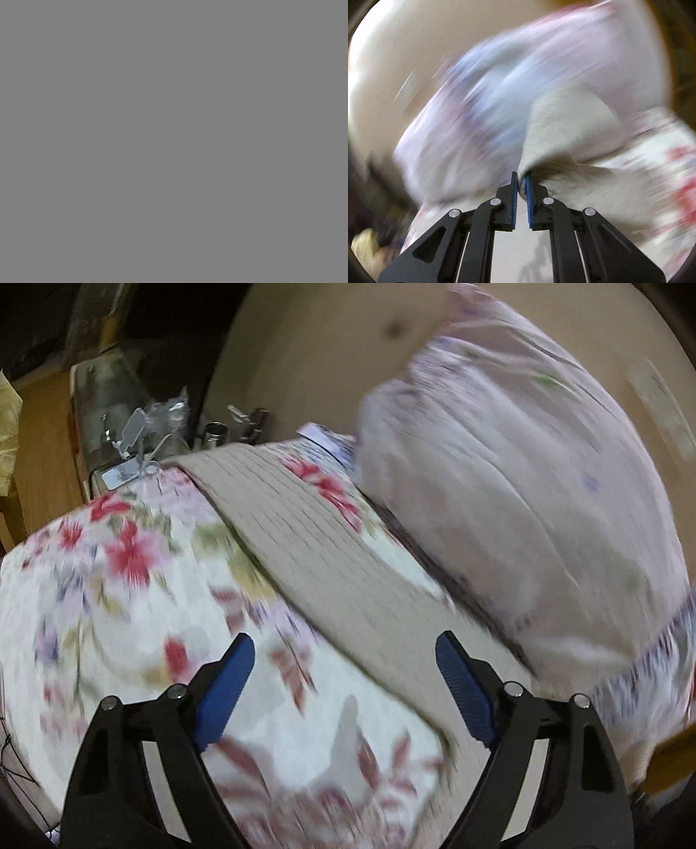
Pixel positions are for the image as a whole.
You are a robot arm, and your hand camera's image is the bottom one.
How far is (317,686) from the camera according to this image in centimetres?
17.1

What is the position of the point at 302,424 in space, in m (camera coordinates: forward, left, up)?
(0.493, 0.091, 0.301)

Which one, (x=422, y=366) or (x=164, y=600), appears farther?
(x=422, y=366)

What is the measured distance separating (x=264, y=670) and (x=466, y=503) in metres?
0.227

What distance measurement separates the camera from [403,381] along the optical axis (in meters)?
0.249

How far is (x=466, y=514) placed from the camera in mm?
241

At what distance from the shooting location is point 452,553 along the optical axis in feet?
0.898

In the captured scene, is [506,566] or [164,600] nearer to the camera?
[164,600]

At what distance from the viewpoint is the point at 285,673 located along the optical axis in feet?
0.542

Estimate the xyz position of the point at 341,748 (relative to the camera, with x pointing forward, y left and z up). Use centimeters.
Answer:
(15.3, 0.4, -12.2)

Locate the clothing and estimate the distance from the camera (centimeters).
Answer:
(513,492), 21.0 centimeters

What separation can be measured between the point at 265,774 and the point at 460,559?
267 mm

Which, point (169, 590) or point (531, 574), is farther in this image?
point (531, 574)

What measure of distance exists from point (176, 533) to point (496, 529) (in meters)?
0.280

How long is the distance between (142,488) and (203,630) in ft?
0.436

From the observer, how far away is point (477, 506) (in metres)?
0.232

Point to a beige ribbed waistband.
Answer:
[304, 540]

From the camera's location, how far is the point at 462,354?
0.709ft

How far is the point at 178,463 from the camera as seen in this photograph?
196 millimetres
